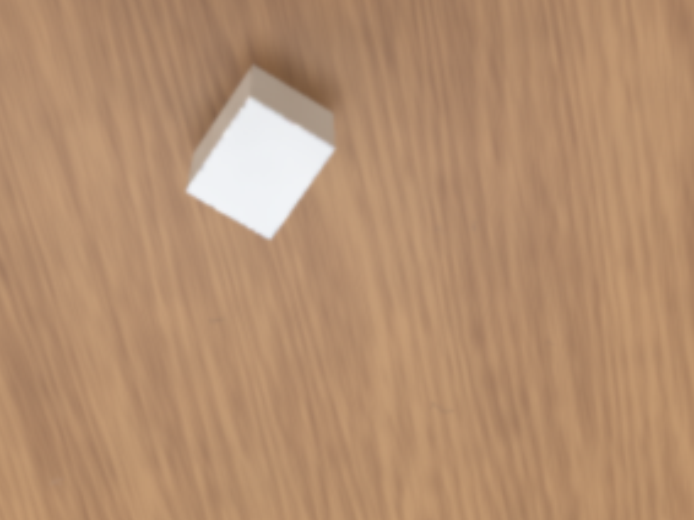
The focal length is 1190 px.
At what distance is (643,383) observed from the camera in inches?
13.82

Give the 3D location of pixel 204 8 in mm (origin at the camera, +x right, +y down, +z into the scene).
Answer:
(-36, -63, 293)

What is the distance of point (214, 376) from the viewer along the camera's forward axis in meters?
0.345

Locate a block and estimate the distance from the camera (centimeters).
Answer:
[261,153], 28.6 centimeters

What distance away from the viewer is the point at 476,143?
0.314m

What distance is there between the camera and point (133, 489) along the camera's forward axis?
14.26 inches

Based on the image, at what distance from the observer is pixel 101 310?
333mm

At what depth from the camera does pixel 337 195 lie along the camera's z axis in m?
0.319

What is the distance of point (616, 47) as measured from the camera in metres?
0.303

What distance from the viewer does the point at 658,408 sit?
0.355m
